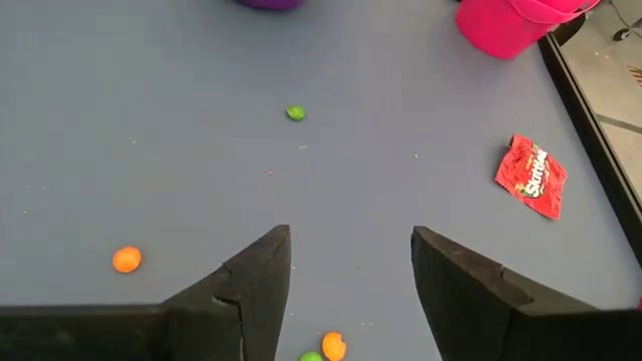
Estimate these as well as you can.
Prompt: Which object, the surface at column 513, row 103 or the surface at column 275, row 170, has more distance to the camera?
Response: the surface at column 513, row 103

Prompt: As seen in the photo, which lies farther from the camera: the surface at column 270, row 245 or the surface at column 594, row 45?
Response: the surface at column 594, row 45

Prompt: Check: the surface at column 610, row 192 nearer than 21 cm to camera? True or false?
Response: false

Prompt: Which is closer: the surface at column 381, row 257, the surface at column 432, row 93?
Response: the surface at column 381, row 257

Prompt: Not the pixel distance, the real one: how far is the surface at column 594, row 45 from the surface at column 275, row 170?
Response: 379.2 cm

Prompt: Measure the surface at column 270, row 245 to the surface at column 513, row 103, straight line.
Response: 42.2 cm

